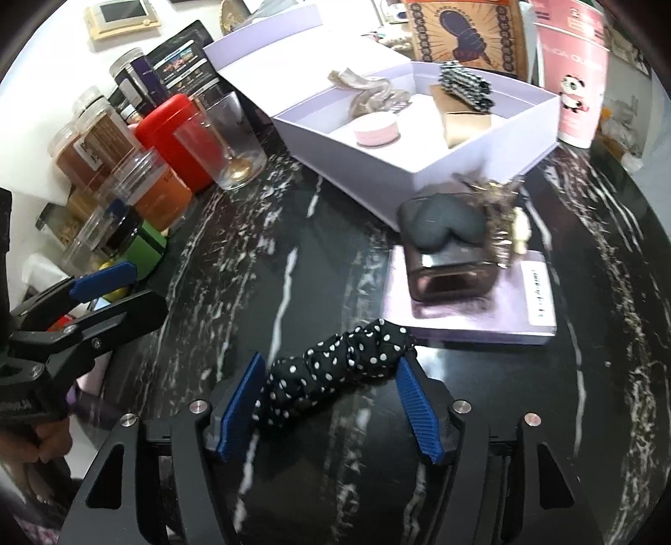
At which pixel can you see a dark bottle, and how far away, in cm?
(449, 256), 9.5 cm

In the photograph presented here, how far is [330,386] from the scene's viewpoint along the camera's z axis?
4.64 inches

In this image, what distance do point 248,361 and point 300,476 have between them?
0.07 m

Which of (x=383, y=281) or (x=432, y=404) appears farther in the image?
(x=383, y=281)

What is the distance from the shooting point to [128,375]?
0.20m

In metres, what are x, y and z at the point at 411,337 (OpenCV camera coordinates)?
(0.038, 0.024, 0.117)

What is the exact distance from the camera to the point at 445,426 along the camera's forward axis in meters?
0.07

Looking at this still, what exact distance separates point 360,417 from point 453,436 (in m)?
0.06

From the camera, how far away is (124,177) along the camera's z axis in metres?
0.23

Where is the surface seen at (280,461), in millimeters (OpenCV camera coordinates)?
(-27, 96, 116)

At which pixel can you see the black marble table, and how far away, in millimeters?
(294, 252), 194 millimeters

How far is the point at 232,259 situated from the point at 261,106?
7.72 inches

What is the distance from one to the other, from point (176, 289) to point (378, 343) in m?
0.21

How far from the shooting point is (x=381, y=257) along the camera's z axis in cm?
16.4

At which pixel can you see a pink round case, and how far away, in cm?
(375, 130), 21.4 cm

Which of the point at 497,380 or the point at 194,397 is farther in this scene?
the point at 194,397

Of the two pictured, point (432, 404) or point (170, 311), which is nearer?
point (432, 404)

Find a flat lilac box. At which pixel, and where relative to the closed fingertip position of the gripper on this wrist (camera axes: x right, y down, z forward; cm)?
(524, 306), offset (9.2, -2.7, -3.1)

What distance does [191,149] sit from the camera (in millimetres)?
235

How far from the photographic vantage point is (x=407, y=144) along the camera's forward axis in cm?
21.8

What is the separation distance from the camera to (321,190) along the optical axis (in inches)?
8.88
